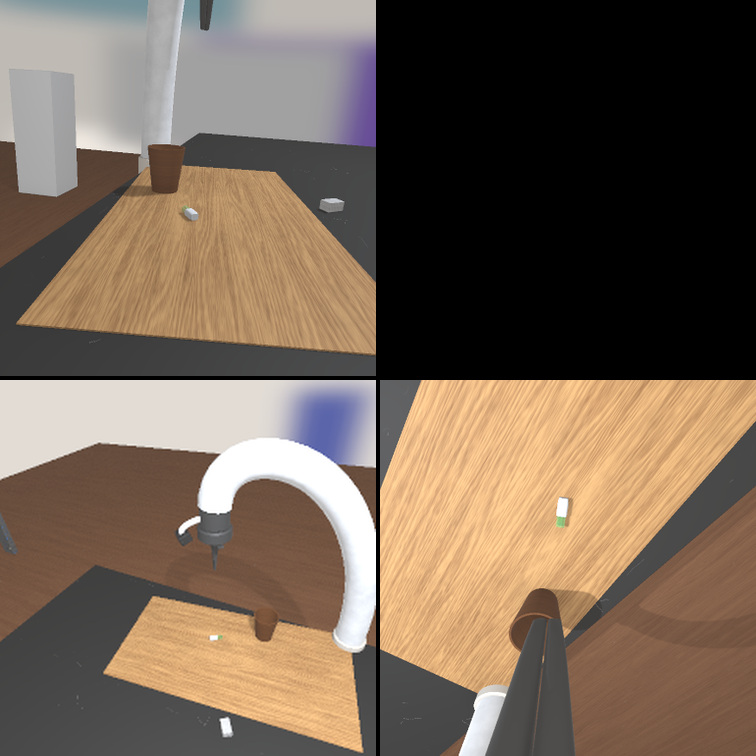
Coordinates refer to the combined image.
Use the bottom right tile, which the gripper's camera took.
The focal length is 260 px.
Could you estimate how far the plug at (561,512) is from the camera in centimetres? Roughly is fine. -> Approx. 35cm.
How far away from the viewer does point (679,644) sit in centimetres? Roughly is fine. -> Approx. 141cm.
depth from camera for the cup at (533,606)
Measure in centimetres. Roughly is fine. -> Approx. 35cm.
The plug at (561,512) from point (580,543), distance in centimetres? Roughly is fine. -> Approx. 5cm.
